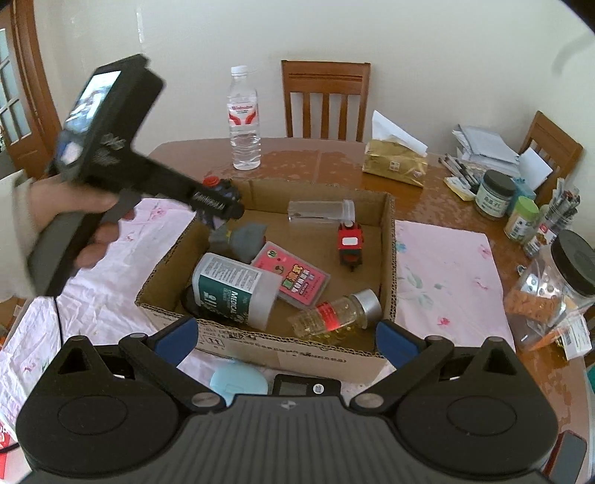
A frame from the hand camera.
Query: If a laser pointer's dot moved from the black lid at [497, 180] to the tissue pack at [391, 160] on a screen displaying this picture, would it travel left or right?
Result: Left
Query: Suppose a radar at the camera lens pinged once. Would the echo off the red toy car arrive before the echo off the tissue pack?
Result: Yes
Query: Which side of the black lid is the inner side, facing the red toy car, in the image, right or left?
Result: Left
